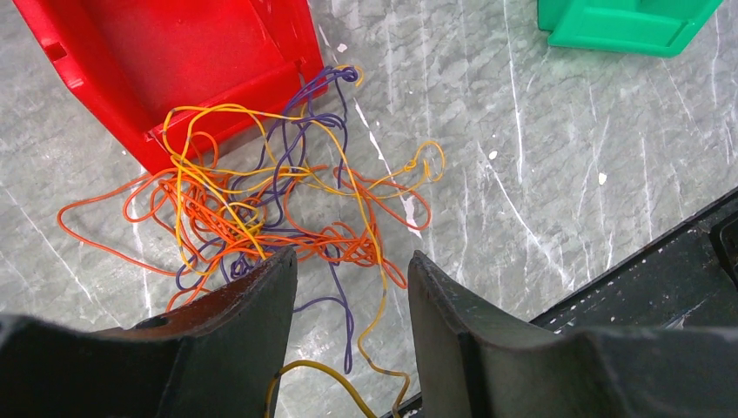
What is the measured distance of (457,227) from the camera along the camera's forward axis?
0.29 metres

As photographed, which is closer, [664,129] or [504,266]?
[504,266]

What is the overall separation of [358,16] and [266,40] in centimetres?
7.1

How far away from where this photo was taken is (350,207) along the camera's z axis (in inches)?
10.72

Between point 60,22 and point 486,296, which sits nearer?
point 60,22

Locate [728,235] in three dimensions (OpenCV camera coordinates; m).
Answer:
(0.330, 0.022, 0.340)

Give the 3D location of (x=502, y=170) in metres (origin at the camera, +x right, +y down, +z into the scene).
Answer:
(0.108, -0.033, 0.301)

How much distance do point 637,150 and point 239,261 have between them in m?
0.35

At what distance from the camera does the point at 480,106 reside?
29.9 centimetres

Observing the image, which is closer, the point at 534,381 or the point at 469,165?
the point at 534,381

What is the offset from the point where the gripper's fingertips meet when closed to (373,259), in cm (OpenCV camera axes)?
(1.0, 1.7, 12.2)

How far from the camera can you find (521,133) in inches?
12.05

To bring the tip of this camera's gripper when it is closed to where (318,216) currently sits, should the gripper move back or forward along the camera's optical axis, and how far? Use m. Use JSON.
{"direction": "forward", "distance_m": 0.118}

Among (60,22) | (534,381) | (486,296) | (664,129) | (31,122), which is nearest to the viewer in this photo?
(534,381)

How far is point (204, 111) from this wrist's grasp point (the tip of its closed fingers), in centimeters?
12.4

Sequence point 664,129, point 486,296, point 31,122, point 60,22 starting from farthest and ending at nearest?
point 664,129
point 486,296
point 31,122
point 60,22

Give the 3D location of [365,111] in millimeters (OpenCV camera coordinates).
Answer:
(-2, -73, 277)

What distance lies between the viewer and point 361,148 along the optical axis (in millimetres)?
276

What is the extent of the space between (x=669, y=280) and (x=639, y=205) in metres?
0.07

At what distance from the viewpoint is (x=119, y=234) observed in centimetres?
23.8

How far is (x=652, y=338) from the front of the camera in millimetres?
33

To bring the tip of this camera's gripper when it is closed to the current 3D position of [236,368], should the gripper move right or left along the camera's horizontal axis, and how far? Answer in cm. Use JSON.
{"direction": "left", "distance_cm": 2.2}

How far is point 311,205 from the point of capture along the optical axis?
0.27 metres

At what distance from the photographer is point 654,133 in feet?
1.10

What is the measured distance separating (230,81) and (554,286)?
29.5 centimetres

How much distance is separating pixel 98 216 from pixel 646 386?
0.926ft

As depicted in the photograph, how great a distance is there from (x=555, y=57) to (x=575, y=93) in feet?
0.12
